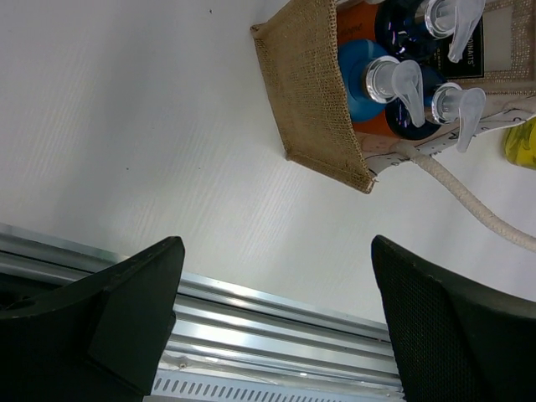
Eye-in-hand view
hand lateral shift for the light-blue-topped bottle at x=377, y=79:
6 cm to the right
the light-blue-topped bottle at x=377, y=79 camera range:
20 cm
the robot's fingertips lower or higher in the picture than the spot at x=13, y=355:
higher
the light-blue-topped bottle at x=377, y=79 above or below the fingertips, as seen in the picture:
above
